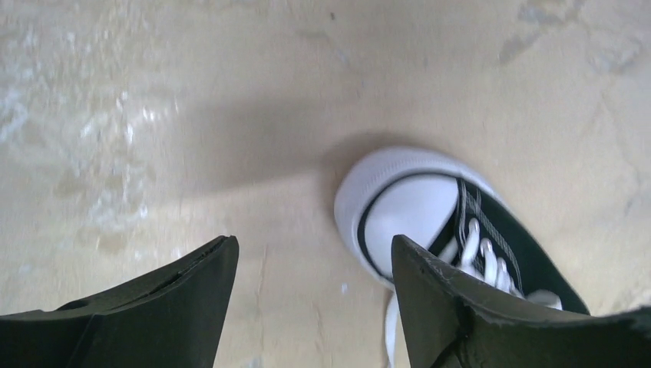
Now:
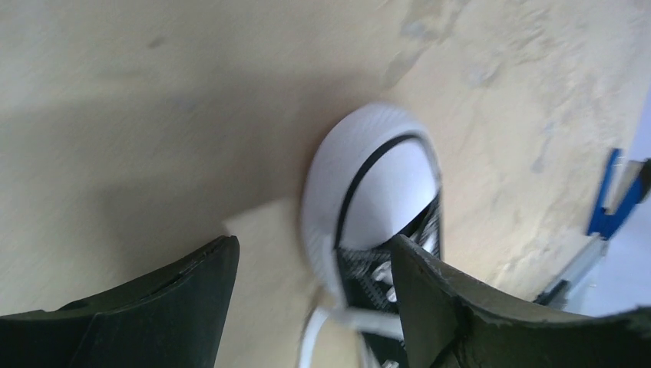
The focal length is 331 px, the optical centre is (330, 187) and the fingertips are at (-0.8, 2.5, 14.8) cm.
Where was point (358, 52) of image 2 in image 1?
[476, 31]
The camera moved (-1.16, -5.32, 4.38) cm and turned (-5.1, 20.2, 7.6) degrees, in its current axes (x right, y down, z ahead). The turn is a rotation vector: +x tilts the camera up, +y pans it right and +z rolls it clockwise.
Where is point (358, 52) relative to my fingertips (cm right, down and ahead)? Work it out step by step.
Match in image 1: (476, 31)
Lens distortion: small
Corrected for the turn = (476, 31) rotated by (5.1, -20.2, -7.6) degrees = (332, -3)
Disparity in y = -3 - 52 = -55 px
Pixels from centre = -3 - 187 = -190 px
Depth = (focal length × move down - pixels from centre × move ahead) / disparity = (331 × (-5.32) - (-190) × 4.38) / (-55) = (-1760.92 - (-832.2)) / (-55) = -928.72 / (-55) = 16.9 cm
Right of the camera = (x - centre x) × depth / focal length = (358 - 330) × 16.9 / 331 = 1.4 cm
Down from the camera = (y - centre y) × depth / focal length = (52 - 187) × 16.9 / 331 = -6.9 cm
From the fingertips = (right, down, depth) - fingertips = (1.4, -6.9, 16.9) - (-0.8, 2.5, 14.8) = (2.2, -9.4, 2.1) cm
Would the fingertips close on that exact spot? no
